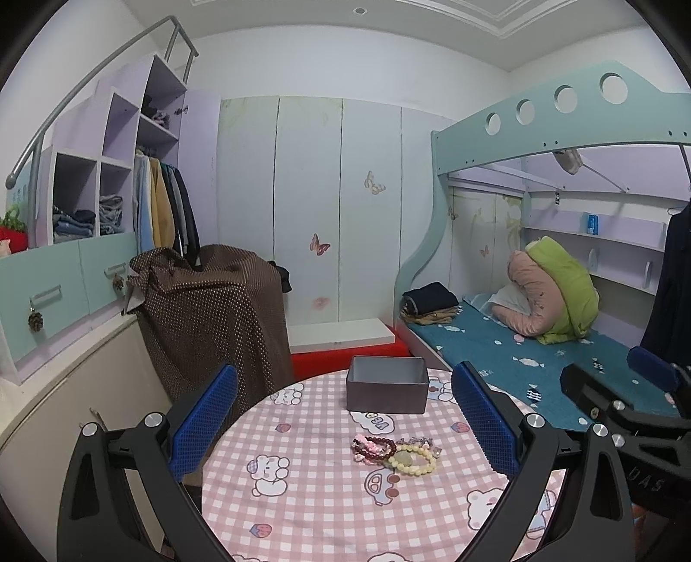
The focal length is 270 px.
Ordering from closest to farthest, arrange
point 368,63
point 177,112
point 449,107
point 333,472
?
point 333,472
point 177,112
point 368,63
point 449,107

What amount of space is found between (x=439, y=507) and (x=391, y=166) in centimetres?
173.2

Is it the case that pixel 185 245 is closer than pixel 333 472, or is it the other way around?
pixel 333 472

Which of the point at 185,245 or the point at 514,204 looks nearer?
the point at 185,245

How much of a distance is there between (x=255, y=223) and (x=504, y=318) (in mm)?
1649

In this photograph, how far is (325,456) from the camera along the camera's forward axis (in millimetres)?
346

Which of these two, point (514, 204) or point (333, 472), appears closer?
point (333, 472)

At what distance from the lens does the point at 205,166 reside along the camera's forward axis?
1.304 meters

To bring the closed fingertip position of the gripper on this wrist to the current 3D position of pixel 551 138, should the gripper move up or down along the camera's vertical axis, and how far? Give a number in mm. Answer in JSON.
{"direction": "up", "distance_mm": 613}

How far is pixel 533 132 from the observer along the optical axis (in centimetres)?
75.0

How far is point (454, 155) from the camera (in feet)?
4.517

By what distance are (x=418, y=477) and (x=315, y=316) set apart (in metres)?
1.469

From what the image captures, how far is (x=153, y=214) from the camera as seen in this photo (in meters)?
0.905

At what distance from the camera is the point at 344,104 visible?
4.692ft

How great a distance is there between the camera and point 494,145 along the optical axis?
1008mm

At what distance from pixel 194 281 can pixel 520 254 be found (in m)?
1.772

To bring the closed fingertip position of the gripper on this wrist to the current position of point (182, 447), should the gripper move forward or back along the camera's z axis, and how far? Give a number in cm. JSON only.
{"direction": "back", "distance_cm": 7.1}

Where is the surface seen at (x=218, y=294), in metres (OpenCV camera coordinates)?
(-0.424, 0.016, 0.819)

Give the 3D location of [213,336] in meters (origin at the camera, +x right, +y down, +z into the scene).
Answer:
(-0.464, 0.163, 0.841)

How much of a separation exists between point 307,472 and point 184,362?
2.561 ft

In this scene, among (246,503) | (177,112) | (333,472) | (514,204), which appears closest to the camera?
(246,503)

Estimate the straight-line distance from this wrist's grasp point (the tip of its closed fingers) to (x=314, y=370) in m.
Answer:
1.351

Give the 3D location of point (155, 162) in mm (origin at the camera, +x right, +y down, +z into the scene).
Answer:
(-880, -585, 898)

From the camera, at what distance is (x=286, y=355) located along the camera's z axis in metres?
1.235

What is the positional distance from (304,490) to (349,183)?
5.210 ft

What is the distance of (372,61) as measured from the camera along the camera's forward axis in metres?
1.374

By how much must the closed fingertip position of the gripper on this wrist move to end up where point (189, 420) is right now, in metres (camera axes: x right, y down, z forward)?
(-0.050, 0.007, -0.063)
